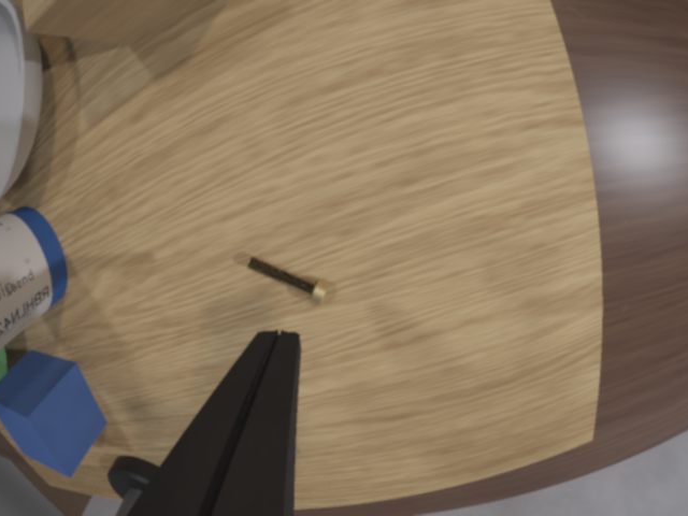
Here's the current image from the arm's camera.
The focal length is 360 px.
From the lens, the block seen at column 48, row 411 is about 0.164 m away.
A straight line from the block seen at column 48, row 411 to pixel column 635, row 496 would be 0.676 m long.
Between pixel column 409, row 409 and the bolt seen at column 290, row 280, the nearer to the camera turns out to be the bolt seen at column 290, row 280.
